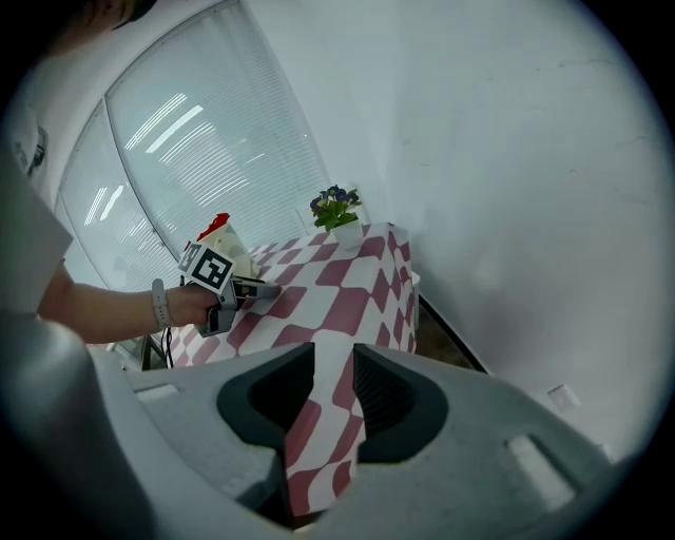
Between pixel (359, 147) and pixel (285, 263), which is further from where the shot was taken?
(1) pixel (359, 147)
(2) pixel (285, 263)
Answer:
(1) pixel (359, 147)
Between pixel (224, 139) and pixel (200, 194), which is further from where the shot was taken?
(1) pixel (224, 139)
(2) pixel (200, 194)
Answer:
(2) pixel (200, 194)
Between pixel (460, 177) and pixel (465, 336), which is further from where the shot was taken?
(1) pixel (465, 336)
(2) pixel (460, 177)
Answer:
(1) pixel (465, 336)
